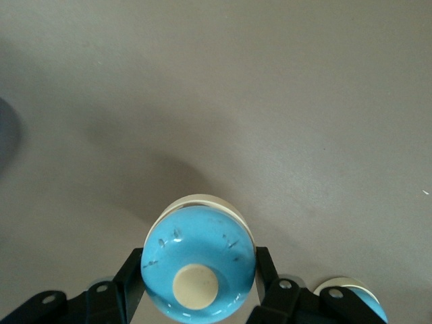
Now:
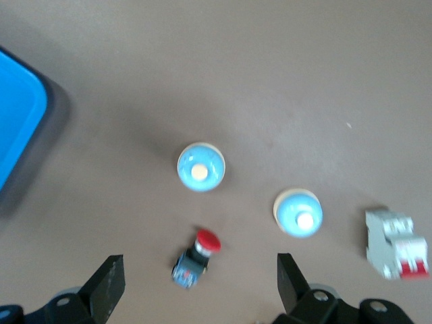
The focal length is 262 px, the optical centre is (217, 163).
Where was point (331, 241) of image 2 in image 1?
out of view
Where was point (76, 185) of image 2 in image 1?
[15, 251]
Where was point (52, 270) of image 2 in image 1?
out of view
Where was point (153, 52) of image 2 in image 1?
[151, 67]
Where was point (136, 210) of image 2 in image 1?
hidden
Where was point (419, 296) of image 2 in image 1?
out of view
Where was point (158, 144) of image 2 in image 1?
[147, 199]
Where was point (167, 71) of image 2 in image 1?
[168, 96]
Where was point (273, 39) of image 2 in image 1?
[324, 64]
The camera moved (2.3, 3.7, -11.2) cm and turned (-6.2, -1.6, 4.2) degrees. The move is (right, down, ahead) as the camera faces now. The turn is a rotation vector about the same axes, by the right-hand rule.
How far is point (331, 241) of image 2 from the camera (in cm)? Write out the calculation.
Match in image 1: out of view, so can't triangulate
Depth: about 37.6 cm
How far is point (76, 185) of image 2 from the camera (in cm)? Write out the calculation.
Match in image 1: (15, 251)
Lens distortion: small
Corrected for the turn = (15, 251) rotated by (6.2, 1.6, -4.2) degrees = (38, 232)
Disparity in y = 232 - 185 = 47 px
Pixels from centre = 232 - 163 = 69 px
Depth = (focal length * move down - pixels from centre * move ahead) / disparity = (262 * 3.7 - 69 * (-11.2)) / 47 = (969.4 - (-772.8)) / 47 = 1742.2 / 47 = 37.1 cm
